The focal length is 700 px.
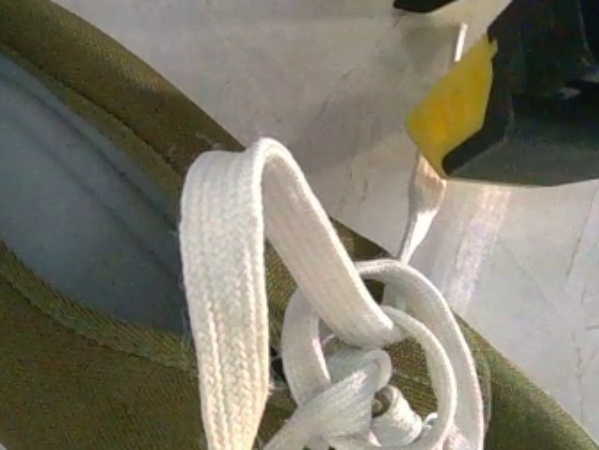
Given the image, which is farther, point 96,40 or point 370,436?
point 96,40

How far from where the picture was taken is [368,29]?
219mm

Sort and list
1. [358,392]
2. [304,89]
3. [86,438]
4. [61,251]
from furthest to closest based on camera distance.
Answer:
1. [304,89]
2. [61,251]
3. [86,438]
4. [358,392]

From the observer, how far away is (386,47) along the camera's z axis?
22.0 cm

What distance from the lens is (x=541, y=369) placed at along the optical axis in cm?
22.4

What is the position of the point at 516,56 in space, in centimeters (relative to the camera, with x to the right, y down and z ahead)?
(4.2, -3.3, 14.3)

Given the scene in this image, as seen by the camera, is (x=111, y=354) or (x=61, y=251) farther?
(x=61, y=251)

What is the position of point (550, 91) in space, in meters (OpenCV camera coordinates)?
(0.047, -0.025, 0.137)

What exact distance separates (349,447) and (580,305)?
0.438ft

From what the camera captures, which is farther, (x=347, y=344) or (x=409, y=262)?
(x=409, y=262)

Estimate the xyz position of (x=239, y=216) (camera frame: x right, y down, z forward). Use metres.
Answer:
(-0.007, -0.001, 0.084)

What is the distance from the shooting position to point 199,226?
8.4cm

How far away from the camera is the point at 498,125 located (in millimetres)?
150

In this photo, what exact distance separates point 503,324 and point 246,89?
107 mm

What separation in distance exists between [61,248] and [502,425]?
0.383 ft

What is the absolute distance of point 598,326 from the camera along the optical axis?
0.758ft

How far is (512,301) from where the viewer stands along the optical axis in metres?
0.223

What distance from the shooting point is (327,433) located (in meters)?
0.115

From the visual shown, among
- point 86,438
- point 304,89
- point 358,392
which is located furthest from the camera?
point 304,89

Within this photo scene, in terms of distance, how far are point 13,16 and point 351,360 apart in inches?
3.96

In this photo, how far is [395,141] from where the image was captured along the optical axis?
0.218 metres

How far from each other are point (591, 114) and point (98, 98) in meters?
0.104
